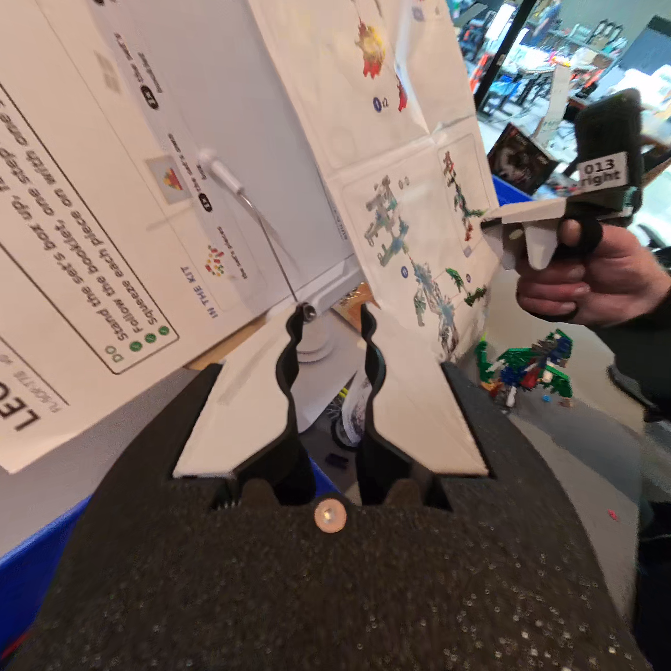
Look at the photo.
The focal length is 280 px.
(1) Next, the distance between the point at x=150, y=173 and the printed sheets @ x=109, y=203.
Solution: ~2.3 centimeters
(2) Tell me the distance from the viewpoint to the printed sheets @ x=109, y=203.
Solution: ~11.6 centimeters
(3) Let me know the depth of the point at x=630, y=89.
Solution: ~23.9 centimeters
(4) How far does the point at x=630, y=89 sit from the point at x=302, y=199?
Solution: ~30.3 centimeters
